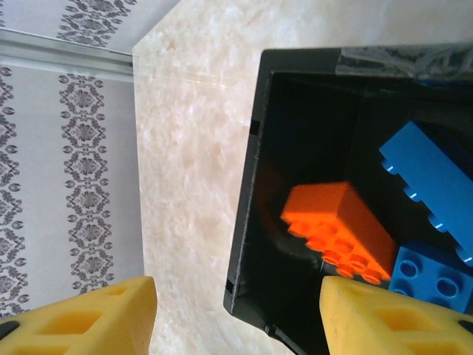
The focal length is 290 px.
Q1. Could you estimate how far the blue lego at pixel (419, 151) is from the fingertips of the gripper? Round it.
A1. ~10 cm

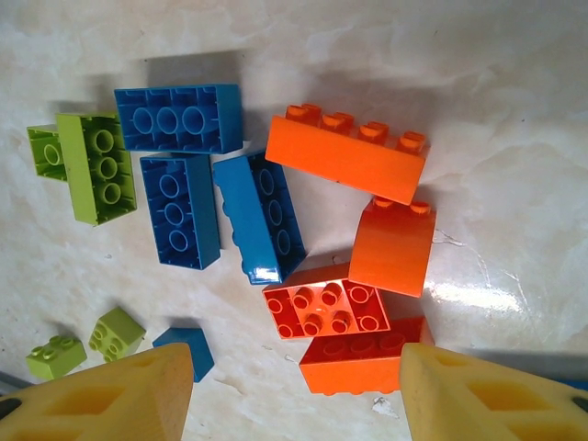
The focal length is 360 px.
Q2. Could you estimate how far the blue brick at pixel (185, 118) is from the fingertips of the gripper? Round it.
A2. ~13 cm

